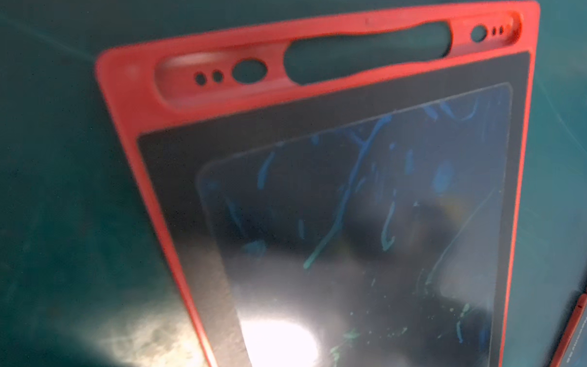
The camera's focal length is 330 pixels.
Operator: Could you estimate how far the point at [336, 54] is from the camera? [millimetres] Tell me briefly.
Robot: The distance between the lens and the point at [336, 54] is 94 millimetres.
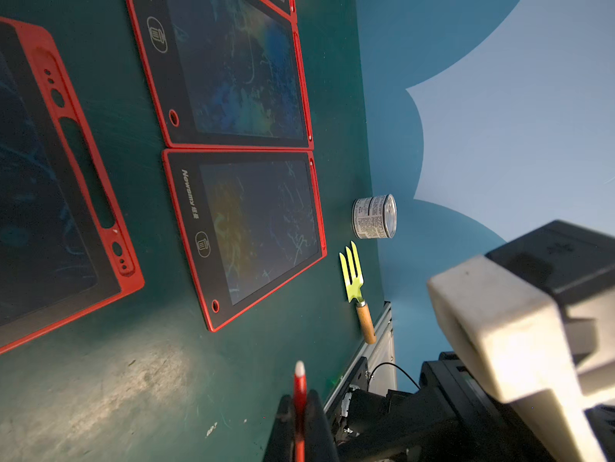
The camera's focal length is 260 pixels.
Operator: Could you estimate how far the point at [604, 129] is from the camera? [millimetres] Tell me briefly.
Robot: The distance between the lens and the point at [604, 129] is 441 millimetres.
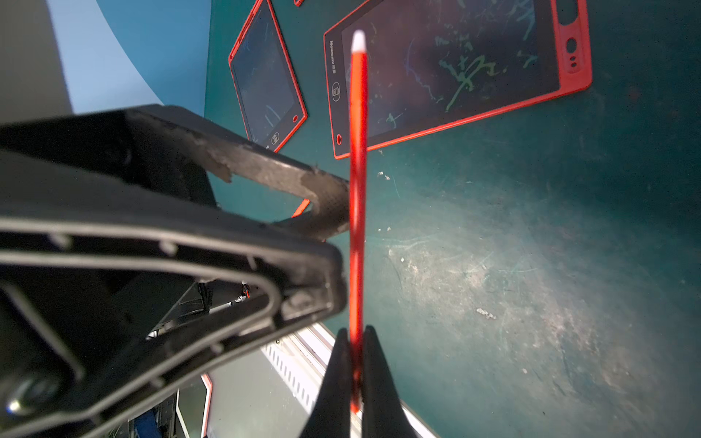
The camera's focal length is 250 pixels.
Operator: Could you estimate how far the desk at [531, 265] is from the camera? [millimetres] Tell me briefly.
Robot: The distance between the lens and the desk at [531, 265] is 176 millimetres.
